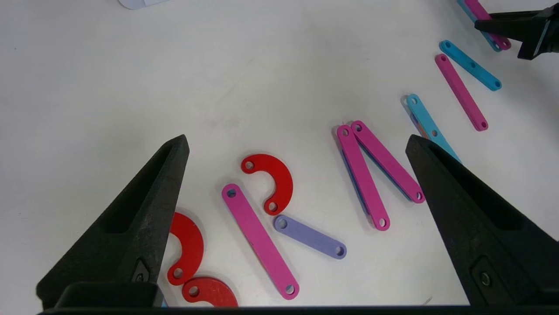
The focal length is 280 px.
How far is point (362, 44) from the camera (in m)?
0.385
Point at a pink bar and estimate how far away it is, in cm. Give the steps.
Pixel: (470, 107)
Opposite edges: (438, 54), (484, 130)
Size in the image = √((484 − 438)² + (130 − 54)²) = 89 px
Real size ≈ 12.6 cm
Depth = focal length × real size / size in the image = 280 × 12.6 / 89 = 39.6 cm
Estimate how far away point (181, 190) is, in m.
0.283
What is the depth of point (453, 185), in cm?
9.1
